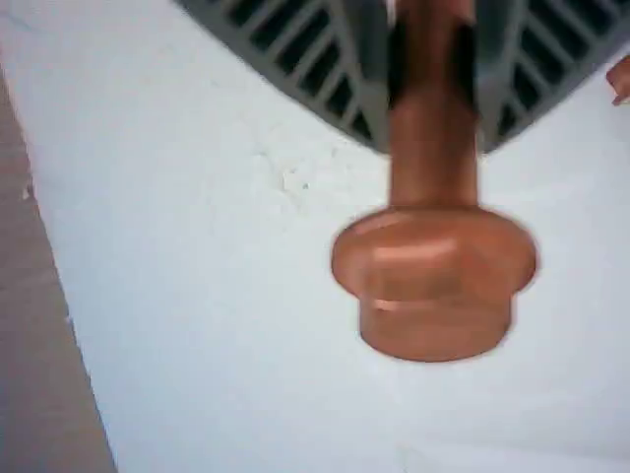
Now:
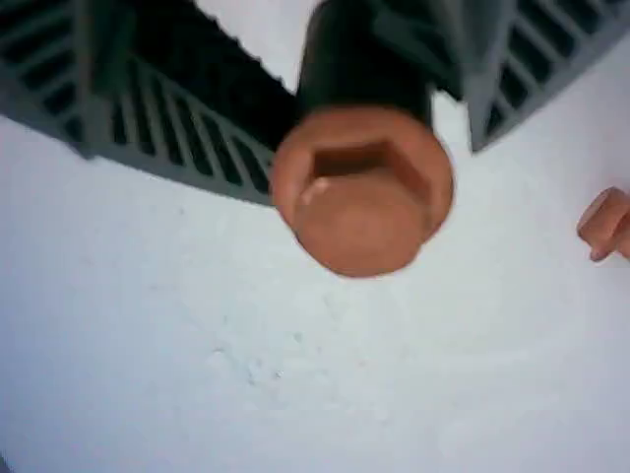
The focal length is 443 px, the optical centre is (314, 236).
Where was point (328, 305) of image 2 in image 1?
[295, 387]
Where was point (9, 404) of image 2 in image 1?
out of view
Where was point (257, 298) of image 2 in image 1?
[233, 366]
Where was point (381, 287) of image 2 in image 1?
[347, 380]
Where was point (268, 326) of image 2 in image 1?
[236, 396]
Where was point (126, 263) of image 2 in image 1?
[123, 311]
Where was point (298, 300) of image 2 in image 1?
[270, 376]
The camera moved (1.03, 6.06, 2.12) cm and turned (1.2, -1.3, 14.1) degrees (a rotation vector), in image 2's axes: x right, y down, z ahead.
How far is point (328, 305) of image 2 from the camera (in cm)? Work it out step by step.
In image 1: (295, 387)
Lens distortion: small
With the camera's turn undone = (295, 387) rotated by (-1.2, 1.3, -14.1) degrees = (344, 396)
Parallax in y = 396 − 305 = 91 px
Pixels from centre = 396 − 236 = 160 px
Depth = (focal length × move down − pixels from centre × move ahead) ÷ parallax = (443 × 6.06 − 160 × 2.12) ÷ 91 = (2684.58 − 339.2) ÷ 91 = 2345.38 ÷ 91 = 25.8 cm
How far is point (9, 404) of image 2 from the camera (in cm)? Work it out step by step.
In image 1: out of view, so can't triangulate
Depth by eye ≈ 20.9 cm
